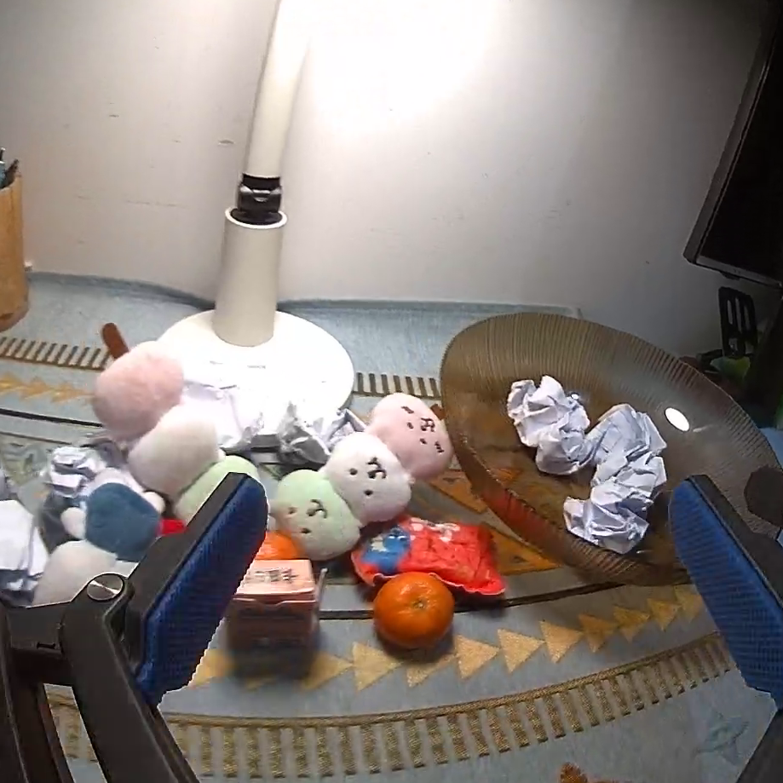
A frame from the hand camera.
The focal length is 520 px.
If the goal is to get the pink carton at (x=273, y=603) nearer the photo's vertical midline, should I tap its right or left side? left
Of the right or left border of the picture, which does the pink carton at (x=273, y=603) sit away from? right
